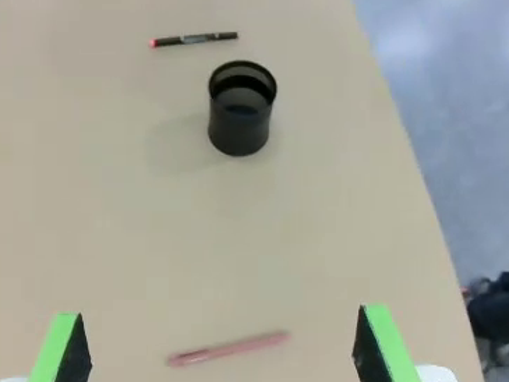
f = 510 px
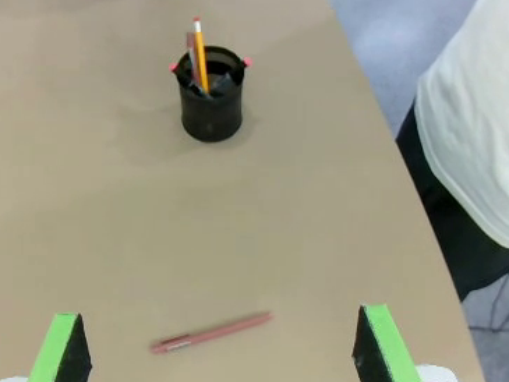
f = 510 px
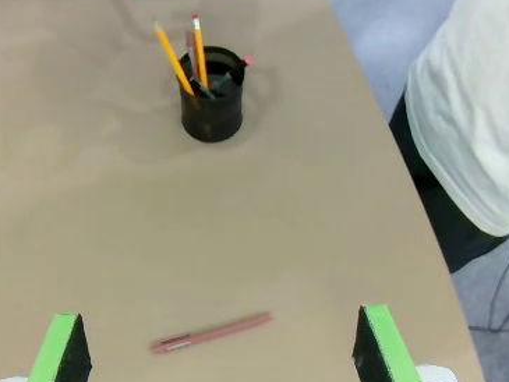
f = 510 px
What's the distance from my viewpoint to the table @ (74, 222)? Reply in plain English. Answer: Depth: 600 millimetres.
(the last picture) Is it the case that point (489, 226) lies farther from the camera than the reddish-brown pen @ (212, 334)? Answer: Yes.
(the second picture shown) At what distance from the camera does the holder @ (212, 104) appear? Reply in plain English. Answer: It's 591 millimetres away.
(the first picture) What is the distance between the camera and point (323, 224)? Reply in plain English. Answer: 632 millimetres.
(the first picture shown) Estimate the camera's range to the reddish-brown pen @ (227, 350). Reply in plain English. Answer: About 553 millimetres.
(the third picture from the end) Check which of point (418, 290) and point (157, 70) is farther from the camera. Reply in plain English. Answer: point (157, 70)
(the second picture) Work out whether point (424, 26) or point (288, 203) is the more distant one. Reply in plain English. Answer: Point (424, 26) is the more distant one.
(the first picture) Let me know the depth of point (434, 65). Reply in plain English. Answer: Its depth is about 2017 millimetres.
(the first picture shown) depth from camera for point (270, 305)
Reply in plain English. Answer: Somewhere near 583 millimetres.
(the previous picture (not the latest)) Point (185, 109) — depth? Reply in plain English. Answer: Close to 624 millimetres.
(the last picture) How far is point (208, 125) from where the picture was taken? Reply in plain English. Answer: The camera is 624 millimetres from point (208, 125).
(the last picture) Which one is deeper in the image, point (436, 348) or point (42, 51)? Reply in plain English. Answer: That would be point (42, 51).
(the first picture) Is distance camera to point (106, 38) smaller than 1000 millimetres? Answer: Yes.
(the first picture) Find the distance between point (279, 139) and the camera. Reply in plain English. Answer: Roughly 679 millimetres from the viewpoint.
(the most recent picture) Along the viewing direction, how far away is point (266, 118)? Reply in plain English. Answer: About 681 millimetres from the camera.
